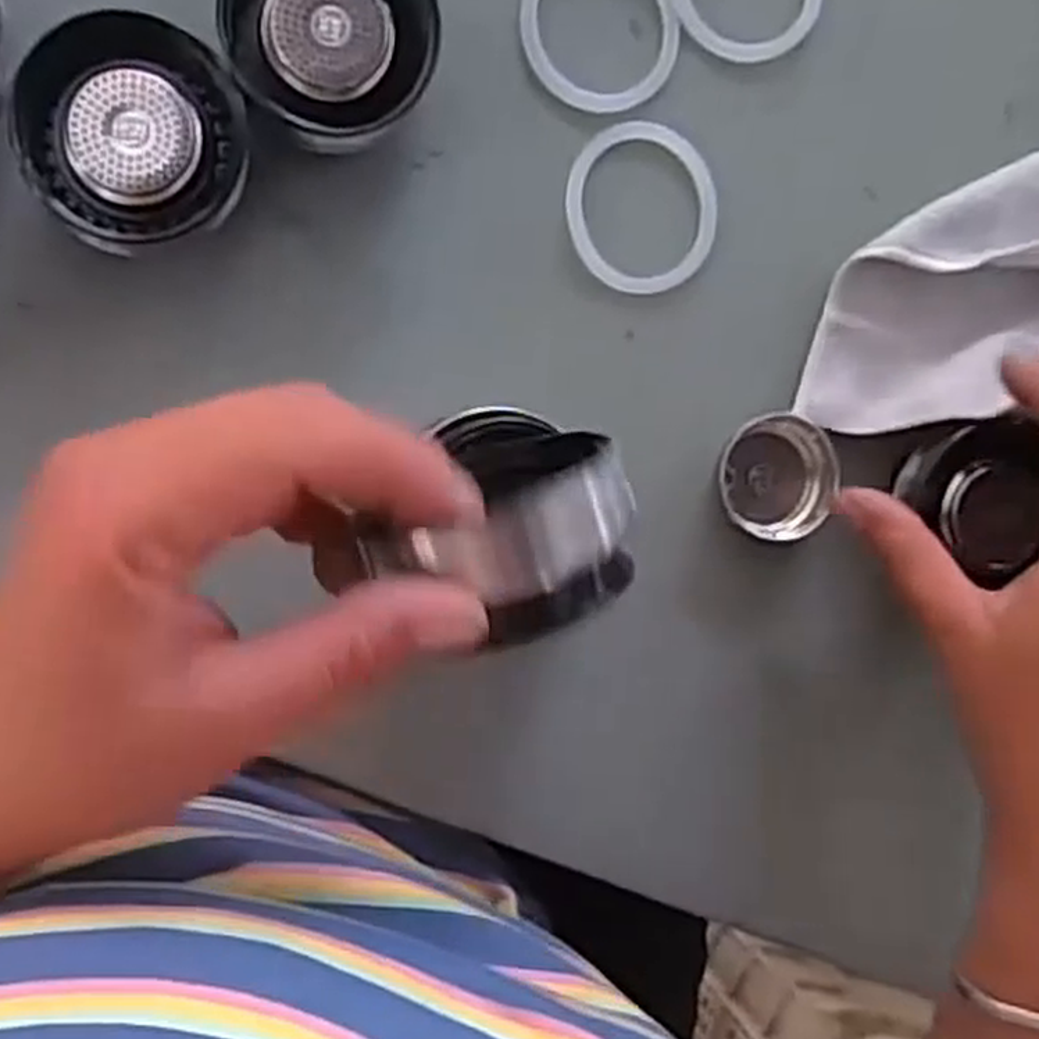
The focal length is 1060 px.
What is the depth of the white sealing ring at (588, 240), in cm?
38.0
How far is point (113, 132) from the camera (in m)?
0.321
